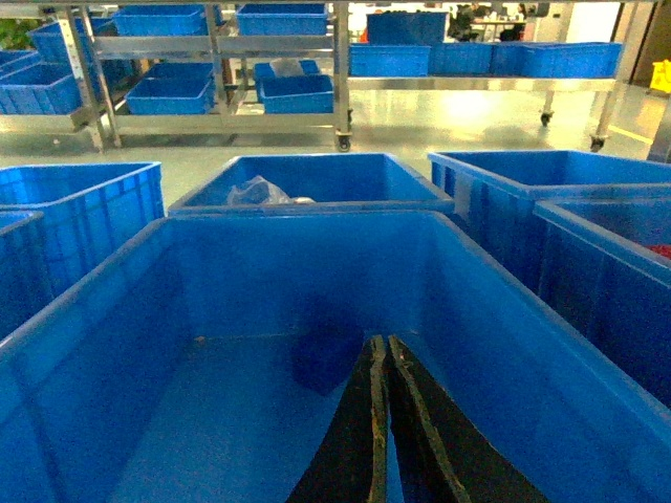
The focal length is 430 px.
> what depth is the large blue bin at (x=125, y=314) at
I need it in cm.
about 35.2cm
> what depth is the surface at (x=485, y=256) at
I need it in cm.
about 34.8cm
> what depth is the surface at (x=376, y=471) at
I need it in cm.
about 6.1cm
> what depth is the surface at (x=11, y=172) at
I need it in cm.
about 87.6cm
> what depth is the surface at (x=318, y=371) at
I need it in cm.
about 41.9cm
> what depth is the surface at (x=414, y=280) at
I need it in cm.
about 50.1cm
